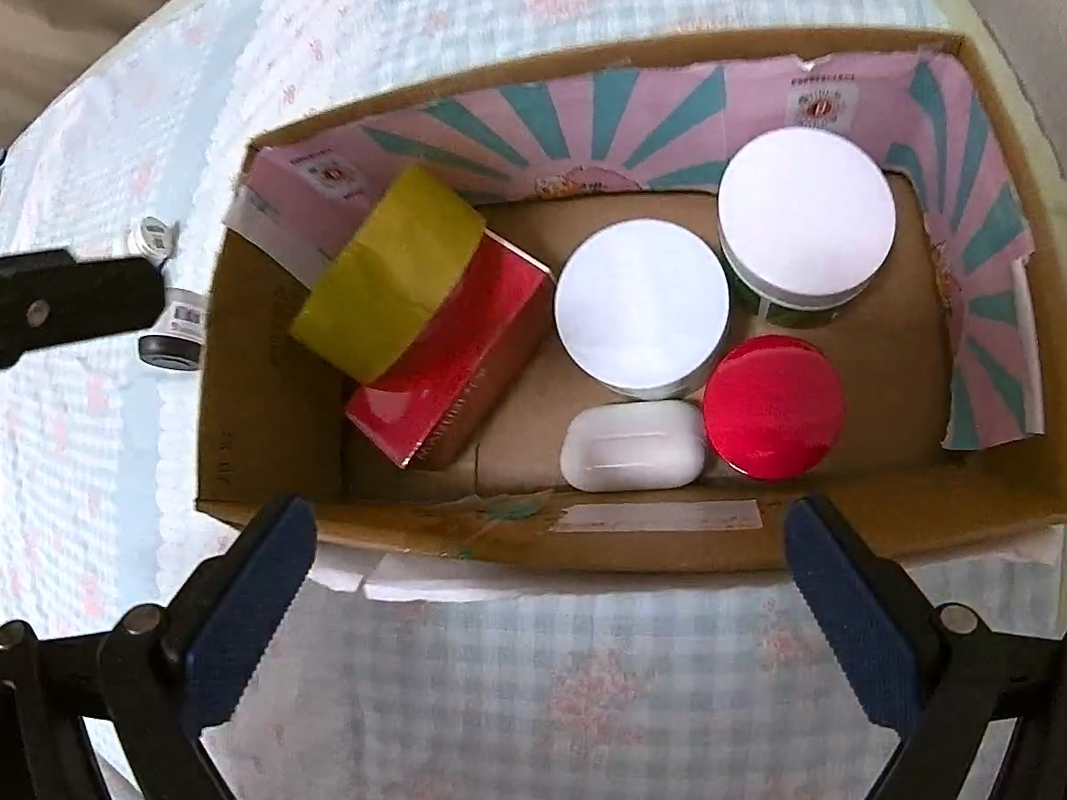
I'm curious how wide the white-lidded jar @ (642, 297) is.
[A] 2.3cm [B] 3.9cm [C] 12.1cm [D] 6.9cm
D
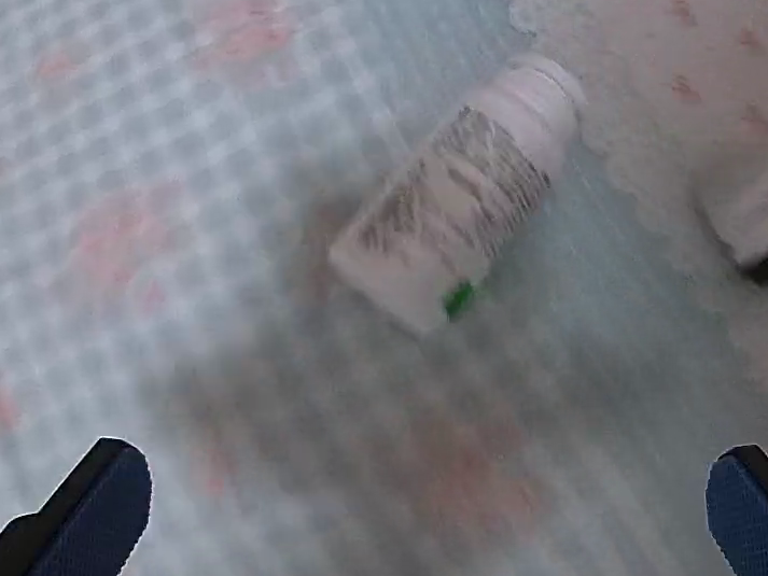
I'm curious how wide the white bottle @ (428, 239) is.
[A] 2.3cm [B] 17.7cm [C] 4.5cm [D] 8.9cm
C
